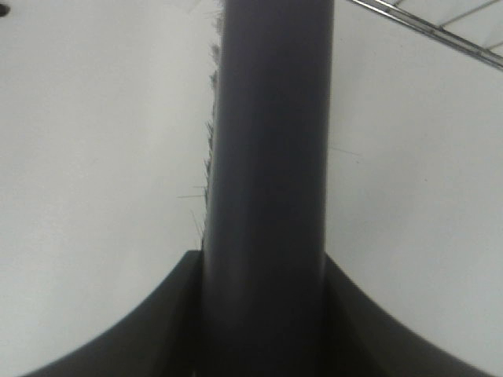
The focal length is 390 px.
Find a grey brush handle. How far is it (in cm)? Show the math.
Position in the image: (267, 196)
Edge pixels: (210, 186), (325, 190)
Size in the image = sqrt((325 - 210)^2 + (190 - 186)^2) = 115 px
Real size ≈ 3.2 cm
Distance from the camera = focal length * real size / size in the image = 390 * 3.2 / 115 = 10.9 cm
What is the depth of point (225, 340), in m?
0.096
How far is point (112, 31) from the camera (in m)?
0.225
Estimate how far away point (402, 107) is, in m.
0.267
